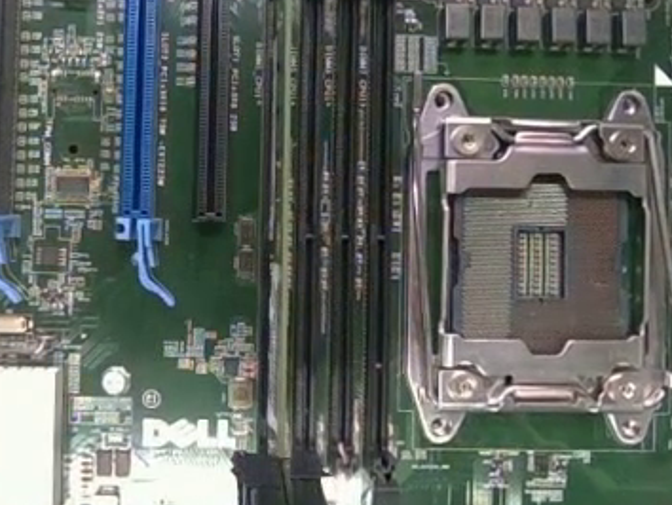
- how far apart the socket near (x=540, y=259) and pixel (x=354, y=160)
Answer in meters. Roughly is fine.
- 0.06 m
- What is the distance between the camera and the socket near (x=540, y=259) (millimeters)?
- 226 mm
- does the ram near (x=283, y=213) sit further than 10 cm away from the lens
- yep
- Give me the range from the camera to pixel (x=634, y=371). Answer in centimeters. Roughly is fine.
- 23 cm
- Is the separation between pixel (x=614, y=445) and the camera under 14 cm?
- nope
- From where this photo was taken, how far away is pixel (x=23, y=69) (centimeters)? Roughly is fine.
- 21 cm
